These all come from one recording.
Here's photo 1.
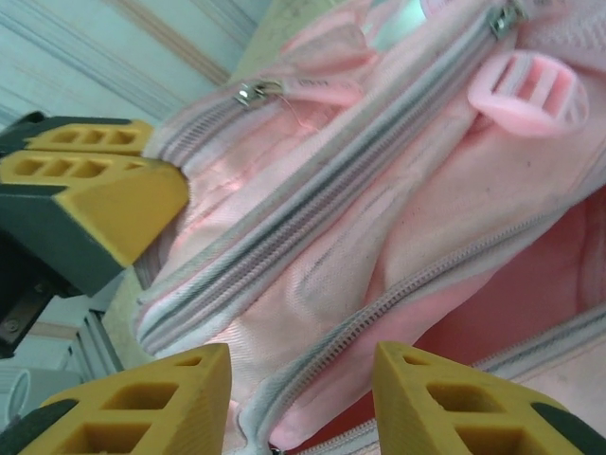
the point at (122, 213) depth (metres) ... 0.129
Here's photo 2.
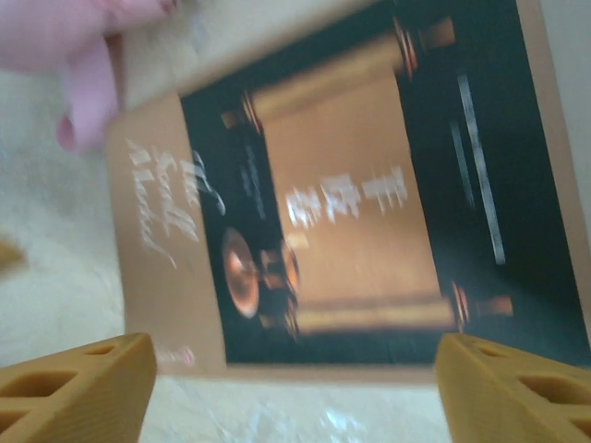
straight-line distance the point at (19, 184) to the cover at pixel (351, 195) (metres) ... 0.286
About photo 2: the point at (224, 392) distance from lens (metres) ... 0.207
